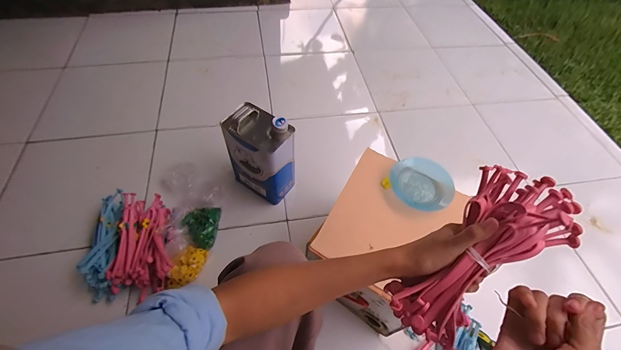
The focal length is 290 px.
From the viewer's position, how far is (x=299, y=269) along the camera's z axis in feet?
1.040

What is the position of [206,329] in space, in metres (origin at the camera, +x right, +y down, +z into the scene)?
(-0.095, 0.140, 0.262)

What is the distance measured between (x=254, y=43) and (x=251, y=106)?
763 millimetres

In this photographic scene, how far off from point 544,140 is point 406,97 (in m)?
0.508

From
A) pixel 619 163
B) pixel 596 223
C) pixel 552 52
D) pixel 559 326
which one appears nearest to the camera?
pixel 559 326

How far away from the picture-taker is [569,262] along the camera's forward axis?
2.636 ft

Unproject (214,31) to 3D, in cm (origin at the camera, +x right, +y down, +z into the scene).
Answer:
(-43.0, -63.9, 128.3)

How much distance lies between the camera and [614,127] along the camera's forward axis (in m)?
1.408

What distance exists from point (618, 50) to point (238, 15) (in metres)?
2.177

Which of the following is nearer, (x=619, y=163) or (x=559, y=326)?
(x=559, y=326)

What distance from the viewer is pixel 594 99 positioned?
150.8 centimetres

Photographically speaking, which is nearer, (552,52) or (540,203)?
(540,203)

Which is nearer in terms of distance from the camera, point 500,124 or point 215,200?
point 215,200

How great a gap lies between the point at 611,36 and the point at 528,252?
2350mm

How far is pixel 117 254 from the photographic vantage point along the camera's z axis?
0.644 meters

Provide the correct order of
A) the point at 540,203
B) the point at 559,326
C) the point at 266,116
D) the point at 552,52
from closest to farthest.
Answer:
the point at 559,326, the point at 540,203, the point at 266,116, the point at 552,52

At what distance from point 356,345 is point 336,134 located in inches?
26.63

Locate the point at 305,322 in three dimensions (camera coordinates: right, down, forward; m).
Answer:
(-0.007, 0.201, 0.393)

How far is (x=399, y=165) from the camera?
2.003 feet

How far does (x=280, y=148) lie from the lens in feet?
2.186

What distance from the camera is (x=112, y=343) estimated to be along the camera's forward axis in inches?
8.13

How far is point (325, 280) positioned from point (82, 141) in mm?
956

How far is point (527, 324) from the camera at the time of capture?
0.831 ft
